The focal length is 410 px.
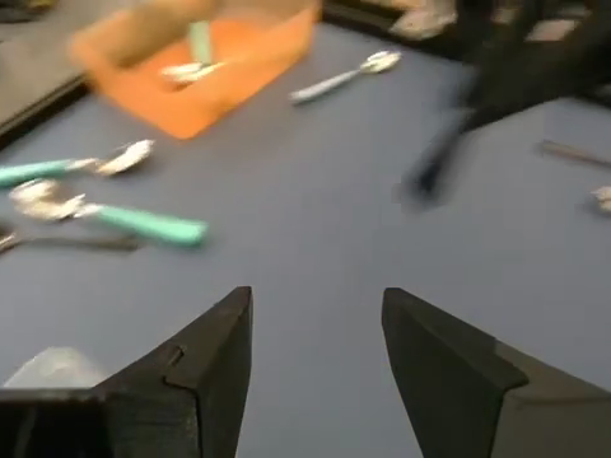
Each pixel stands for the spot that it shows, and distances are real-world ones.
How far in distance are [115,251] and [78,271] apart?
3.5 centimetres

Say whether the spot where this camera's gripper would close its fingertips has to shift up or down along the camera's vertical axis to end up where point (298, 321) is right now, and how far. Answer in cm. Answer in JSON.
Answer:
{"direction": "down", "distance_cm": 5.4}

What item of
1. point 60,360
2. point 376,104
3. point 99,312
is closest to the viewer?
point 60,360

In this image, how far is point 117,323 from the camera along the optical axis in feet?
1.070

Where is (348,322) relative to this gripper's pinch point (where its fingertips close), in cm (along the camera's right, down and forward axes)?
(3.0, 5.5, 22.2)

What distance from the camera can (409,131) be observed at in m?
0.474

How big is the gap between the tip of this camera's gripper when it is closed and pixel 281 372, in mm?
216

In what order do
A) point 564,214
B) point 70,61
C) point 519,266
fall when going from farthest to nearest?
1. point 70,61
2. point 564,214
3. point 519,266

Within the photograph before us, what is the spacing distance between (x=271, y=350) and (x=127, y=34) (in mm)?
444

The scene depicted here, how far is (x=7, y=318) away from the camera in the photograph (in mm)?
326

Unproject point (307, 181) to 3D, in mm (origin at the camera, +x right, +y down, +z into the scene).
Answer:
(1, -49, 424)

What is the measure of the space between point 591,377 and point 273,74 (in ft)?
1.462

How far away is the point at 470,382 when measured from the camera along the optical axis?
0.223 ft

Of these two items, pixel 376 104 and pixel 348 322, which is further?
pixel 376 104

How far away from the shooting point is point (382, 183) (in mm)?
425

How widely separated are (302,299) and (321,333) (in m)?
0.034

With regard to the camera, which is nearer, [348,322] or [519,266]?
[348,322]

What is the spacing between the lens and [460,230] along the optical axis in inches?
15.35

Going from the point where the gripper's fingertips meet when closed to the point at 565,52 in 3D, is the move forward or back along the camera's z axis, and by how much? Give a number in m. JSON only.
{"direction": "forward", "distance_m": 0.021}

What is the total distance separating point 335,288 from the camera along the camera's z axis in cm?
35.0

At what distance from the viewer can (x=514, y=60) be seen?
0.135 m

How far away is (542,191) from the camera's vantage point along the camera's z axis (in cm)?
42.2

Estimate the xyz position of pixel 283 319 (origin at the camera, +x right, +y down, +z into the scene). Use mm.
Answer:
(-19, 74, 332)

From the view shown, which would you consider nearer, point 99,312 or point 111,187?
point 99,312

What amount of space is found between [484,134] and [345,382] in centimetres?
32.5

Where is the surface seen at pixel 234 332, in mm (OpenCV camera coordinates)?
(-14, 20, 78)

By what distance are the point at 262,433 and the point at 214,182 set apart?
24.5 cm
